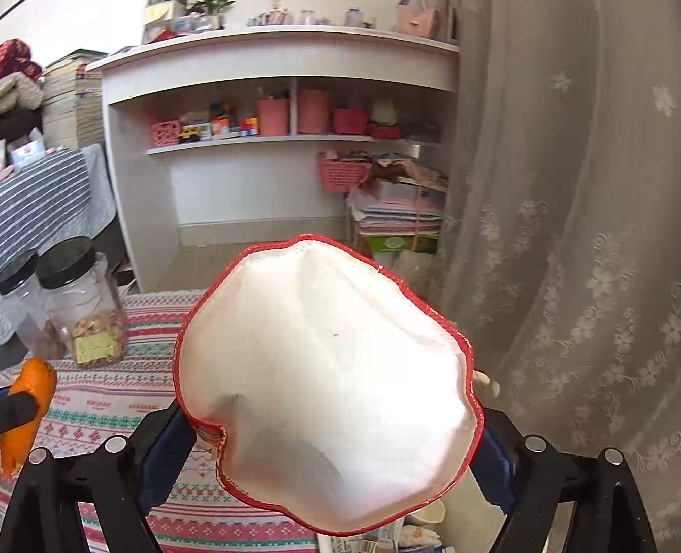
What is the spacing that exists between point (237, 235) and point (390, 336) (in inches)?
47.64

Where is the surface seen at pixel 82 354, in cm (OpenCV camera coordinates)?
(-35.8, 10.2, 31.5)

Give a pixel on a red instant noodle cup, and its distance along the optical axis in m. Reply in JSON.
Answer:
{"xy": [328, 381], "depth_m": 0.079}

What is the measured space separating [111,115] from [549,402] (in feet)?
3.627

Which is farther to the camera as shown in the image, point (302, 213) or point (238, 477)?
point (302, 213)

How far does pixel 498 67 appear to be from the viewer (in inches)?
16.59

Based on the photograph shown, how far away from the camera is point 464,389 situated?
0.081 meters

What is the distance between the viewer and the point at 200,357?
80mm

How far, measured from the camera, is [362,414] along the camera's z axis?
75 mm

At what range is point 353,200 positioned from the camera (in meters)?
0.884

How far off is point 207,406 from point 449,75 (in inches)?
32.39

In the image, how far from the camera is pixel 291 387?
0.077m

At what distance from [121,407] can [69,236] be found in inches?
27.19

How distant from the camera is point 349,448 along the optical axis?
0.233 feet

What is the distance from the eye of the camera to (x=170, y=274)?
40.10 inches

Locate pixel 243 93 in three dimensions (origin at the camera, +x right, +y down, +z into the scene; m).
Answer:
(-0.315, -0.618, 0.884)

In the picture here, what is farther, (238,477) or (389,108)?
(389,108)

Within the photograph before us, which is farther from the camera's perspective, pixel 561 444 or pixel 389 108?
pixel 389 108
